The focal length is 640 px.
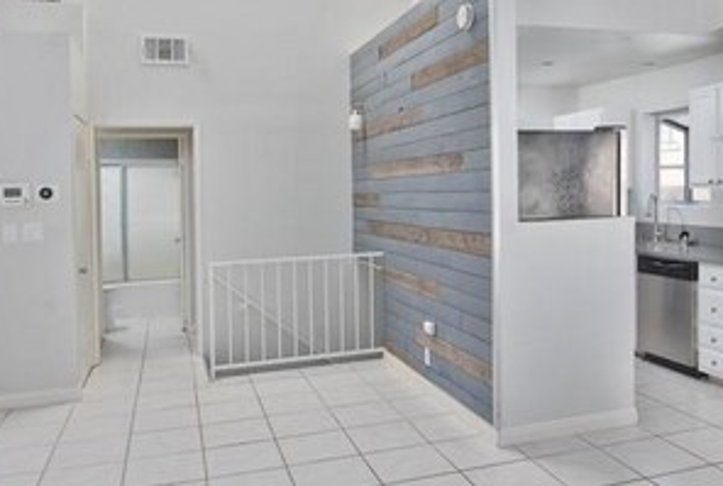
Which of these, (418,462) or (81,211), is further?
(81,211)

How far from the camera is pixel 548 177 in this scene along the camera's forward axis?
3983mm

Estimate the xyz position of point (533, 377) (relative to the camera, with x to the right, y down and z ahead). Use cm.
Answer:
(101, 76, 381)

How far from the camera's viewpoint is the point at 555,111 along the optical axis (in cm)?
728

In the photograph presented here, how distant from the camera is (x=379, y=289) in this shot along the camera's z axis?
6.04m

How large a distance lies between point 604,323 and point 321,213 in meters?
3.37

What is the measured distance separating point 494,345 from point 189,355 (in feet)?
11.3

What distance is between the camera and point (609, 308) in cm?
391

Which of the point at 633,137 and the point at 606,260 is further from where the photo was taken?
the point at 633,137

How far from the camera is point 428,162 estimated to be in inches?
178

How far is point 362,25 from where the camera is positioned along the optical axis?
21.3ft

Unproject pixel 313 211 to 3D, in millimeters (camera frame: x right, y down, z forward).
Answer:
(-464, -355, 6562)

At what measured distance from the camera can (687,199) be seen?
5.57 meters

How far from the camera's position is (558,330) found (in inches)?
151

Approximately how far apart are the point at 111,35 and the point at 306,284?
2.99 meters

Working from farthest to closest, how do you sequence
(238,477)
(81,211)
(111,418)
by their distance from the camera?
(81,211) → (111,418) → (238,477)

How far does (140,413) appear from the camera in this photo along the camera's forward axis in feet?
15.1

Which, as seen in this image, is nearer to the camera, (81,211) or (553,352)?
(553,352)

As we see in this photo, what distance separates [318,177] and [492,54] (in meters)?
3.29

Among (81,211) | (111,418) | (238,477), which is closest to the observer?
(238,477)

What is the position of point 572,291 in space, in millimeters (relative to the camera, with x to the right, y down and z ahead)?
(1269, 273, 3826)

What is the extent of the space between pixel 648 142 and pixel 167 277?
647 centimetres

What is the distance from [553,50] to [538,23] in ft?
2.91
